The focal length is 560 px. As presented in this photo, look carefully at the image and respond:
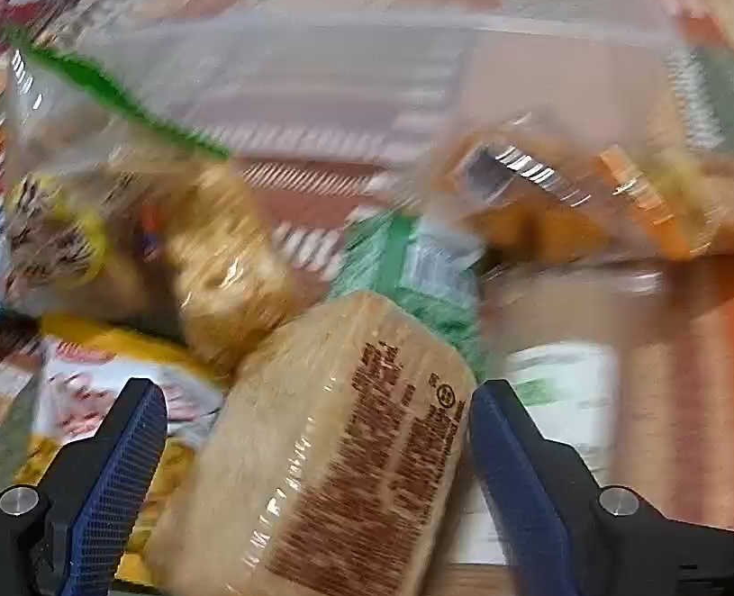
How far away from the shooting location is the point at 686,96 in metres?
0.245

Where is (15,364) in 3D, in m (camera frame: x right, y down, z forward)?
(-0.138, 0.029, 0.188)

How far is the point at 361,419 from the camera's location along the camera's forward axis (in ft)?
0.355

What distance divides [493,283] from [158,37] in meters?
0.344

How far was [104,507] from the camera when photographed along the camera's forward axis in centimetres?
7.5

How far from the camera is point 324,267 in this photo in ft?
0.663

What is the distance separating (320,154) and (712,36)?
0.407 meters

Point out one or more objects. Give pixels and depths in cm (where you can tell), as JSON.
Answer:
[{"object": "green pack", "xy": [412, 262]}, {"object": "orange snack pack", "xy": [628, 199], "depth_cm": 15.8}]

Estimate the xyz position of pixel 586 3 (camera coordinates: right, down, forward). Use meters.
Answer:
(0.221, -0.279, 0.457)

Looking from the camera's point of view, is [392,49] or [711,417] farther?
[392,49]

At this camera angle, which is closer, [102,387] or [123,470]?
[123,470]

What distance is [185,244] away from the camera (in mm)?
148

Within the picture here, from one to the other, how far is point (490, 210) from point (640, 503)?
10.6cm

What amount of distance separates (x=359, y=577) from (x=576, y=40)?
1.043ft

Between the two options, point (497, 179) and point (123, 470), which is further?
point (497, 179)

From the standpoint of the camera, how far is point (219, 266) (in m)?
0.146

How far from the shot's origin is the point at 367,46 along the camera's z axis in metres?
0.317

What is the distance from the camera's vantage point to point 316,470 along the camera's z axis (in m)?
0.100
